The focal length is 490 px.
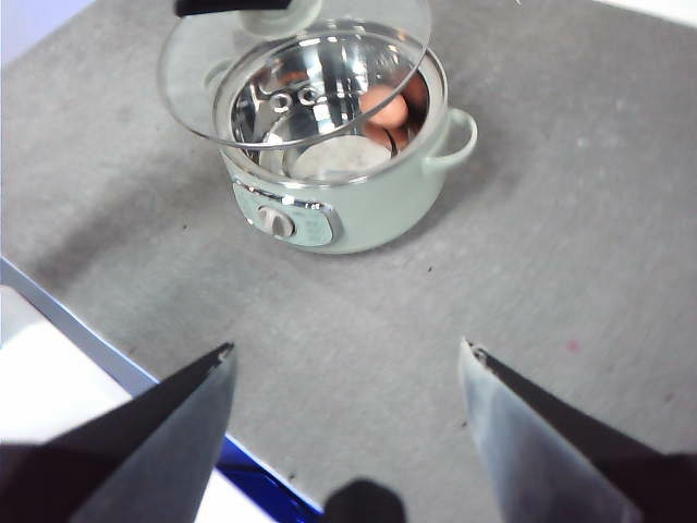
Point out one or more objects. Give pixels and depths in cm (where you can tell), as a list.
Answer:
- dial [279, 222]: 46.9 cm
- egg [384, 109]

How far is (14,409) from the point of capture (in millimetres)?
495

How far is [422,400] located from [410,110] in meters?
0.300

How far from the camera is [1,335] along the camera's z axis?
1.767 ft

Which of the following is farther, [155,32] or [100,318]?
[155,32]

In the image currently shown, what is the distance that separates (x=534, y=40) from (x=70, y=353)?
2.295 ft

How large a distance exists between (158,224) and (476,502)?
45.6 cm

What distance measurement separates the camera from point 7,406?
49.6cm

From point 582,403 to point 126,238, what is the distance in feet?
1.712

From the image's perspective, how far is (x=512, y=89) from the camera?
643mm

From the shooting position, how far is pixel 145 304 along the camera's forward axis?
540mm

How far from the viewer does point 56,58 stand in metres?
0.768

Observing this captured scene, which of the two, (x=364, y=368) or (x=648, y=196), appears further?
(x=648, y=196)

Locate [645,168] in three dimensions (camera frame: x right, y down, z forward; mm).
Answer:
(328, -104, 562)

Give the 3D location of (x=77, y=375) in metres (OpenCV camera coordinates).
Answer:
(-0.288, 0.119, 0.508)

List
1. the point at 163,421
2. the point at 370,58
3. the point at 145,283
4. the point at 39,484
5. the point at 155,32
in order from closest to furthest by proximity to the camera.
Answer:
the point at 39,484, the point at 163,421, the point at 370,58, the point at 145,283, the point at 155,32

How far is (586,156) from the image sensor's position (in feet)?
1.900

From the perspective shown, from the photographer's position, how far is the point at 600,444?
0.084 meters
